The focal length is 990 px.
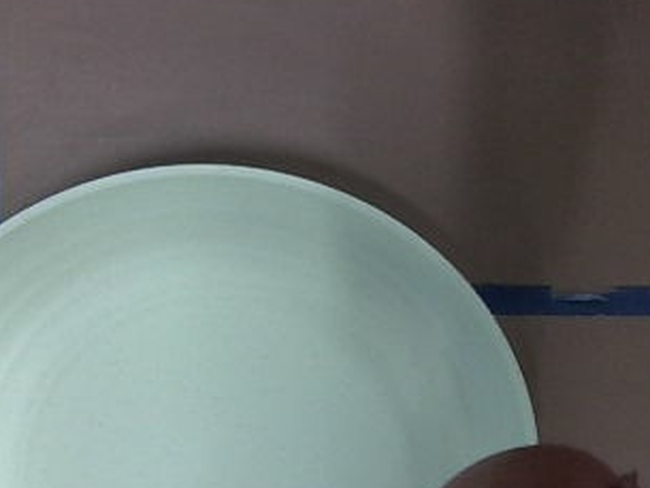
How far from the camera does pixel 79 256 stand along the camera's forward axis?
0.300 m

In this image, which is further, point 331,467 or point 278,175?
point 331,467

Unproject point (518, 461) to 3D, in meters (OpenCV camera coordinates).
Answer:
(0.036, 0.041, 0.182)

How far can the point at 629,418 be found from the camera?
0.325 m

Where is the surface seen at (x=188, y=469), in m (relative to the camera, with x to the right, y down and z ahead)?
(-0.043, 0.072, 0.319)

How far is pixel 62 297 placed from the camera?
1.000 ft

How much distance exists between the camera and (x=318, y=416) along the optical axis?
31.7 centimetres

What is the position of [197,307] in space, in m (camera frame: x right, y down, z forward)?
(-0.039, 0.020, 0.312)

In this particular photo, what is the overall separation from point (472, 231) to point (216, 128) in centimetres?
8.6

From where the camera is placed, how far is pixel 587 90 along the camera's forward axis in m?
0.312

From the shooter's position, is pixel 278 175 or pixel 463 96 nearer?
pixel 278 175

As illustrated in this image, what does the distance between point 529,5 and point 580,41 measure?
20 mm

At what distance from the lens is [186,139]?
0.311 metres

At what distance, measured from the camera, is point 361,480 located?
0.320 metres

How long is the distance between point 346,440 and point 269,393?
29mm

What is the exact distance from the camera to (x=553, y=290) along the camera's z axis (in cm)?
31.9

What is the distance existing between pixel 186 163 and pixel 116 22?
45 millimetres

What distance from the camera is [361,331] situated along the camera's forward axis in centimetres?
31.4

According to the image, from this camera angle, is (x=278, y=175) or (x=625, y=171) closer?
(x=278, y=175)

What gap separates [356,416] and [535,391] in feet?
0.199

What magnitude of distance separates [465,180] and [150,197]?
9.7 cm
